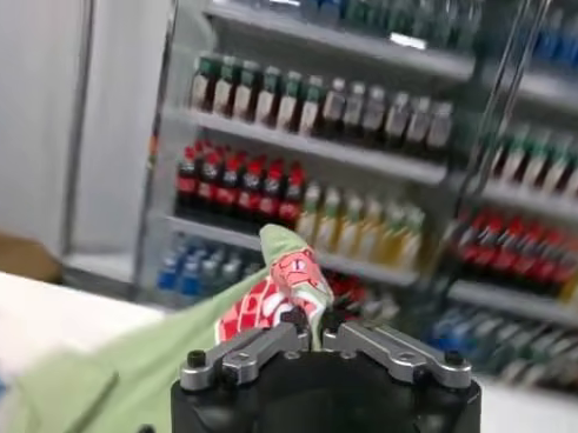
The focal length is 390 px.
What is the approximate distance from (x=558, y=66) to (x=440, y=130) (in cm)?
42.4

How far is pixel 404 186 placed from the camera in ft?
5.11

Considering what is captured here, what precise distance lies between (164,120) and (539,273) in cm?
133.3

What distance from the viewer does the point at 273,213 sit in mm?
1297

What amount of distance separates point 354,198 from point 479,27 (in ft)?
2.16

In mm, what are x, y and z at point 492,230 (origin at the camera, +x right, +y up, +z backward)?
(693, -46, -1316)

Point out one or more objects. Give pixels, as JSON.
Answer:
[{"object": "shirt", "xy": [148, 358]}]

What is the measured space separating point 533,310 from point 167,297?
4.130 ft

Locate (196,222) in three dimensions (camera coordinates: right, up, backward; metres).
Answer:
(-0.307, -0.022, -1.282)

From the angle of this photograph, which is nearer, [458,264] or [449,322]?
[458,264]

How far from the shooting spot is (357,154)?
1.24 meters

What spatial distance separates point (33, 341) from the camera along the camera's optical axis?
1.609ft

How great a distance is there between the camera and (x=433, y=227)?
4.167 ft

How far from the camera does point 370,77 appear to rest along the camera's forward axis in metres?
1.48

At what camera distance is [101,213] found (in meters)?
1.95

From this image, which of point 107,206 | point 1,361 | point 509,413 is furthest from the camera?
point 107,206

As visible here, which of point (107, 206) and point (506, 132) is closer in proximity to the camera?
point (506, 132)

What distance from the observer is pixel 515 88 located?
3.621 ft
